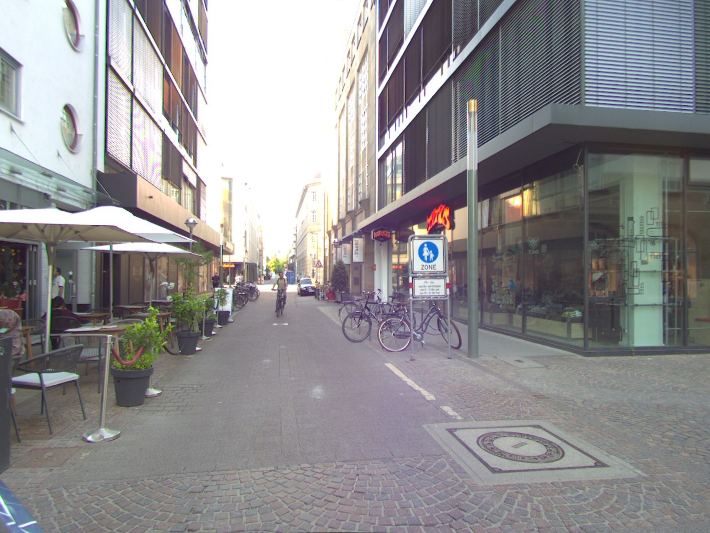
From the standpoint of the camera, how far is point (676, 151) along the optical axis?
8852 mm

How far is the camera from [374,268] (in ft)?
88.2

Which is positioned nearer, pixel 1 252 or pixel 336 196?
pixel 1 252

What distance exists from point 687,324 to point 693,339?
533mm

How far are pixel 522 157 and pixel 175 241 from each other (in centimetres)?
792

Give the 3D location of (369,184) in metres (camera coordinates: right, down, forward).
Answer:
(0.87, -4.86, 26.86)

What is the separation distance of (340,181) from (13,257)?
29.6 metres

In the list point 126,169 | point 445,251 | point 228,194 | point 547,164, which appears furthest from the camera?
point 228,194

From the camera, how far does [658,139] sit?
8.20 meters

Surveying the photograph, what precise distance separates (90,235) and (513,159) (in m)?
8.28

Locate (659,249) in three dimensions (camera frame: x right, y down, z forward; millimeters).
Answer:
(5914, -321, 8791)

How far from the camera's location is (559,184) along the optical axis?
36.5 ft

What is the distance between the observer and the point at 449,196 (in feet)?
45.4

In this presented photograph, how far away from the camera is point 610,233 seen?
19.5 metres

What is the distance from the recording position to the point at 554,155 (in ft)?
29.8

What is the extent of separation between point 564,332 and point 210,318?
8.40 meters

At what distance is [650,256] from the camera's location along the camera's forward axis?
883 cm

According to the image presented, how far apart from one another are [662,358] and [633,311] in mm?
1158

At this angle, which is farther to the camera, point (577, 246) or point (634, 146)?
point (577, 246)

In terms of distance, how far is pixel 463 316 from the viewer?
1344cm

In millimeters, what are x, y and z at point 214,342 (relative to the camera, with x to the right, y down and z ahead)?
(-3375, 1755, 10488)

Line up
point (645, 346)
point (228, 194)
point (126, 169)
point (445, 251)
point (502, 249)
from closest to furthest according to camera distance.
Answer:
point (445, 251) < point (645, 346) < point (502, 249) < point (126, 169) < point (228, 194)

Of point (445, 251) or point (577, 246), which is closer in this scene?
point (445, 251)
